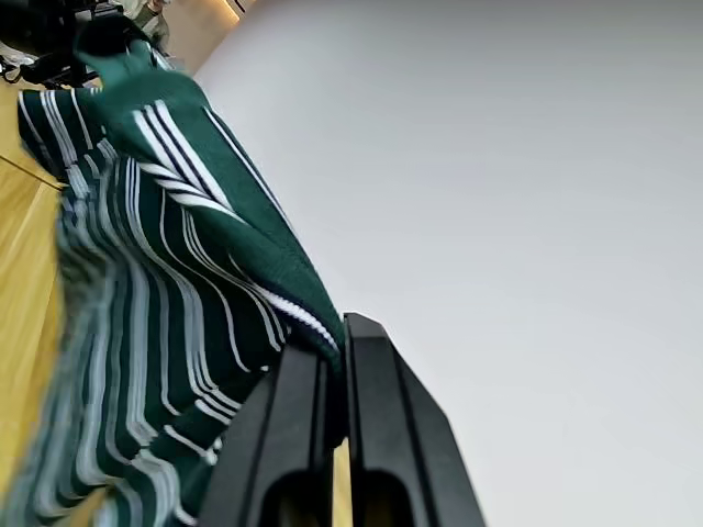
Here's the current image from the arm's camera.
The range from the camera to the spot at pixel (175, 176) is 96mm.
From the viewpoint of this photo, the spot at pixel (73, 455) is 153mm away.
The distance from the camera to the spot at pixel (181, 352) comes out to 128mm.
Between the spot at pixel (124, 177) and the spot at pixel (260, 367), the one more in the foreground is the spot at pixel (260, 367).
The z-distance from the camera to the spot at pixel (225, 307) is 114mm.
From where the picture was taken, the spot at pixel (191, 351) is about 125mm away.
